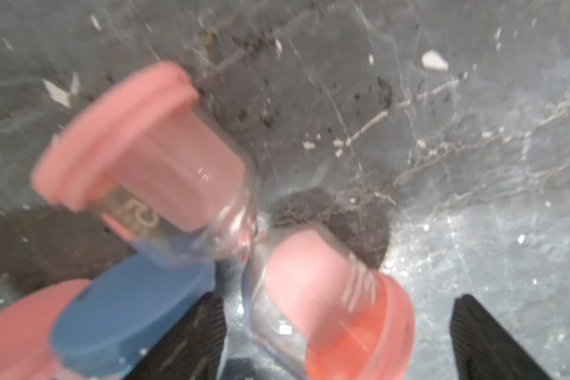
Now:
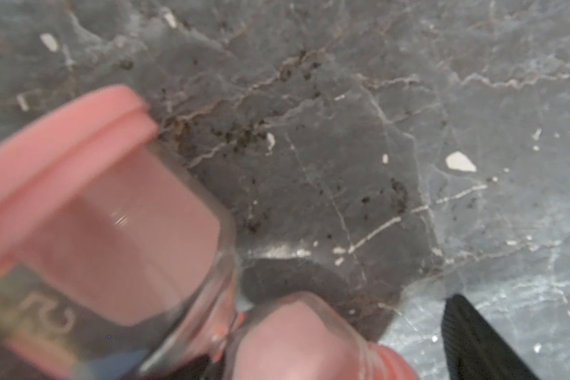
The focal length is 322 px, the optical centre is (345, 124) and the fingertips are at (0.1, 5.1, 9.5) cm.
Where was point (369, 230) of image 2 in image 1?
[362, 124]
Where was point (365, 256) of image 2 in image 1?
[360, 148]
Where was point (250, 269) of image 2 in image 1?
[267, 160]
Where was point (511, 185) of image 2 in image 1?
[481, 80]
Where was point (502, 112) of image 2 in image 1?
[466, 14]
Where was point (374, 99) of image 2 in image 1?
[359, 8]
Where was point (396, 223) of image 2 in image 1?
[384, 117]
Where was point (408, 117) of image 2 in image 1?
[387, 22]
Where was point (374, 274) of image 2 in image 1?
[369, 164]
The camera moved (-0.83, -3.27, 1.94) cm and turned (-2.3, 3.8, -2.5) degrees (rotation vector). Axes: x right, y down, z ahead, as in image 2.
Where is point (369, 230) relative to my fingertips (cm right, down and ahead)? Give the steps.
Same point in image 1: (362, 124)
Lens distortion: small
With the camera's turn undone = (362, 124) rotated by (2.3, -3.8, 2.5) degrees = (341, 111)
Parallax in y = 111 − 230 = -119 px
Pixels from centre = 111 − 124 = -13 px
Depth = (focal length × move down − pixels from centre × move ahead) ÷ parallax = (322 × (-3.27) − (-13) × 1.94) ÷ (-119) = (-1052.94 − (-25.22)) ÷ (-119) = -1027.72 ÷ (-119) = 8.6 cm
Right of the camera ≈ 0.6 cm
Down from the camera ≈ 2.6 cm
Offset = (right, down, depth) − fingertips = (0.6, 2.6, 8.6) − (0.1, 5.1, 9.5) = (0.5, -2.5, -0.9) cm
If I closed now, would that point be between the fingertips? no
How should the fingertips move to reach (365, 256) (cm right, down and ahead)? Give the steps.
Same point in image 1: (360, 148)
Lens distortion: small
With the camera's turn undone = (360, 148) rotated by (2.3, -3.8, 2.5) degrees = (338, 135)
Parallax in y = 135 − 256 = -121 px
Pixels from centre = 135 − 124 = 11 px
Depth = (focal length × move down − pixels from centre × move ahead) ÷ parallax = (322 × (-3.27) − 11 × 1.94) ÷ (-121) = (-1052.94 − 21.34) ÷ (-121) = -1074.28 ÷ (-121) = 8.9 cm
Right of the camera ≈ 0.6 cm
Down from the camera ≈ 3.4 cm
Offset = (right, down, depth) − fingertips = (0.6, 3.4, 8.9) − (0.1, 5.1, 9.5) = (0.5, -1.7, -0.6) cm
If I closed now, would that point be between the fingertips? no
